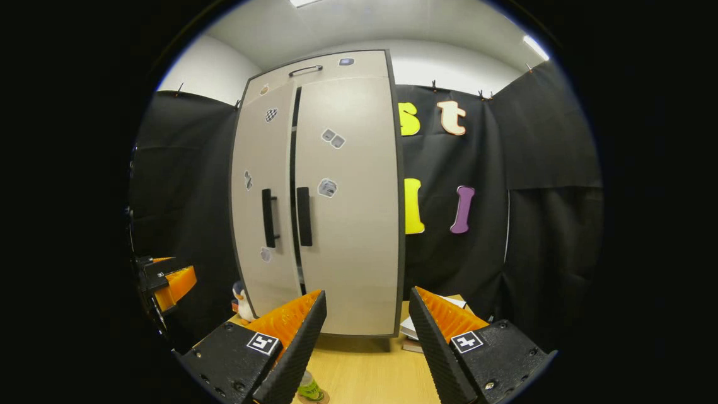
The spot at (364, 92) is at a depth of 41.4 cm.
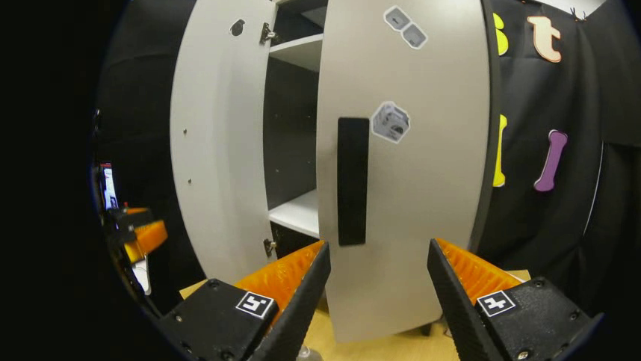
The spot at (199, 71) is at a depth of 34.7 cm.
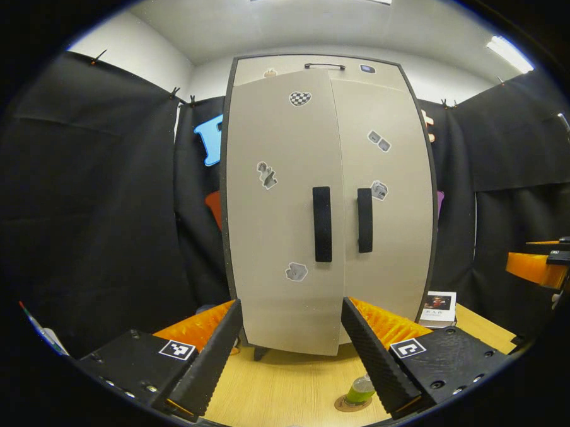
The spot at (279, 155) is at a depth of 33.9 cm.
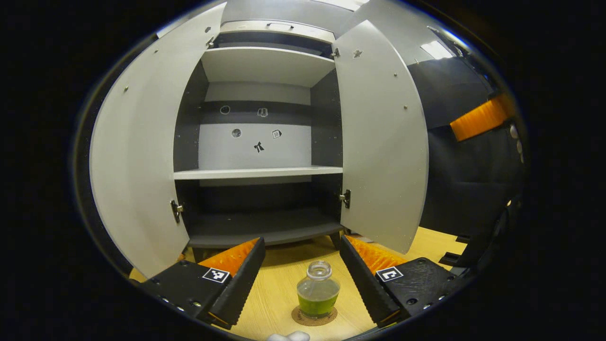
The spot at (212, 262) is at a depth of 8.2 cm.
